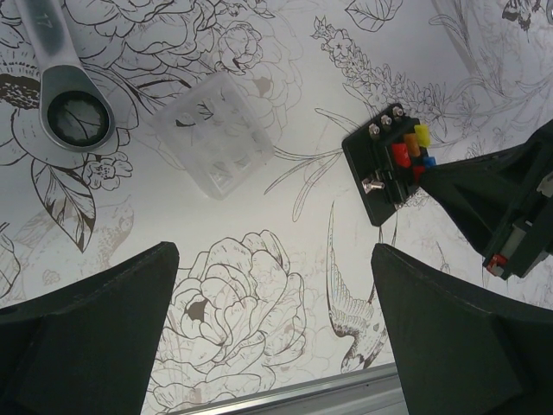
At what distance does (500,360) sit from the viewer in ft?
0.210

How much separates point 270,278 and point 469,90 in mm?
279

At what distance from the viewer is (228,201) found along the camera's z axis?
0.223 m

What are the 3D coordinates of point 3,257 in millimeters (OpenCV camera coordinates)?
(-135, 24, 165)

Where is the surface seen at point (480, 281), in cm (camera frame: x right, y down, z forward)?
(25.6, 9.1, 42.2)

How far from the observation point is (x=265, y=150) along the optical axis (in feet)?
0.758

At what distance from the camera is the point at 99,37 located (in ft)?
0.559

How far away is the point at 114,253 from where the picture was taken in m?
0.192

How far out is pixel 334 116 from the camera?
25.7 centimetres

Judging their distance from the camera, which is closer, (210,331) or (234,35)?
(234,35)

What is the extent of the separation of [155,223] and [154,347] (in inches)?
3.61

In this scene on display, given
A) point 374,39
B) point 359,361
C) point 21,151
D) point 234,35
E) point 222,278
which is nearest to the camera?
point 21,151

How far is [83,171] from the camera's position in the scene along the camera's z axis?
177mm

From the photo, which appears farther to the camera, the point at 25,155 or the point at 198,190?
the point at 198,190

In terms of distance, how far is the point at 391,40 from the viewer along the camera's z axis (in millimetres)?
274

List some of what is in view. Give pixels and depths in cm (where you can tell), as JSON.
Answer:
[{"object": "clear moulded cover", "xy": [217, 130]}, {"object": "shiny steel wrench", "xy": [65, 96], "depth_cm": 16.0}]

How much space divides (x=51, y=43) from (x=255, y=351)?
0.748 feet

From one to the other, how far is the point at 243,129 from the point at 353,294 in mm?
177
